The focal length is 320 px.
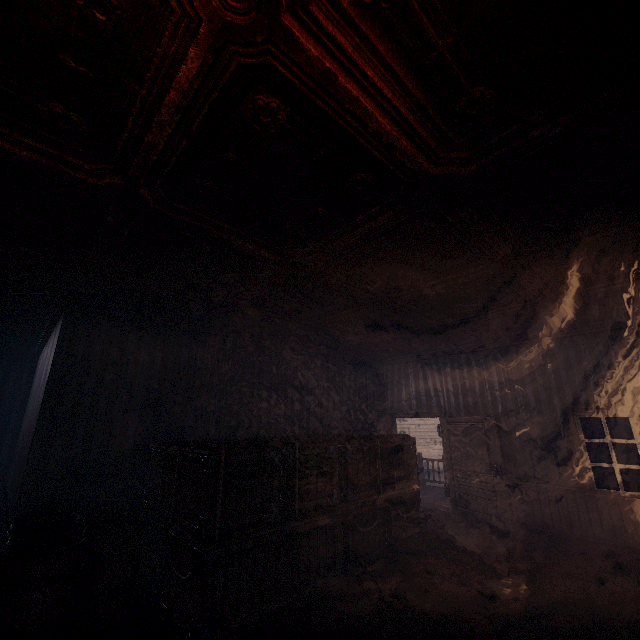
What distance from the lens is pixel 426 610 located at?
145 inches

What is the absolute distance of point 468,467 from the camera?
732 cm

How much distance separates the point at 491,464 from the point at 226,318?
628 centimetres

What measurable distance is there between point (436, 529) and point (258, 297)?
5.86 metres

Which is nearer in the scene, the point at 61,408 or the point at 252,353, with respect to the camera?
the point at 61,408

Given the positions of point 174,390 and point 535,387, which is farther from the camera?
point 535,387

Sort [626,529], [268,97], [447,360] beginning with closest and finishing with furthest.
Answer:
1. [268,97]
2. [626,529]
3. [447,360]

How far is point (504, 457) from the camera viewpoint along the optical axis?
7.14 m

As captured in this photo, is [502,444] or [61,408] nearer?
[61,408]

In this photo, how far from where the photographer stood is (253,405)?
21.6ft

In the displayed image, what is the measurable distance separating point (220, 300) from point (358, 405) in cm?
525

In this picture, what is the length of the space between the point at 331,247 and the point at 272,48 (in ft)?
6.74

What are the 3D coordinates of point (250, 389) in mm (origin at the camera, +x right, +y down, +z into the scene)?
(-1441, 1441, 6633)

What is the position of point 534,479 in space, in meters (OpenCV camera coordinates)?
(4.47, 3.33, 6.67)

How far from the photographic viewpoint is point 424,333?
713cm

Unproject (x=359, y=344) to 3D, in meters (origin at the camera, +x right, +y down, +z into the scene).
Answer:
(1.00, 0.62, 8.08)

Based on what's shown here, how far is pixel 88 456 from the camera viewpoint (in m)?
4.60

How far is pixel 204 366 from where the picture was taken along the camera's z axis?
6074mm

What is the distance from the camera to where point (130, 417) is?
506 centimetres

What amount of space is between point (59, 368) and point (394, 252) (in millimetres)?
4921

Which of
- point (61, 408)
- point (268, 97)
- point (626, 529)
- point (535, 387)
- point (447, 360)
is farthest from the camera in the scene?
point (447, 360)

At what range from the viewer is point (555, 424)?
661 cm

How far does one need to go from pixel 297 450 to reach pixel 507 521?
16.6 ft
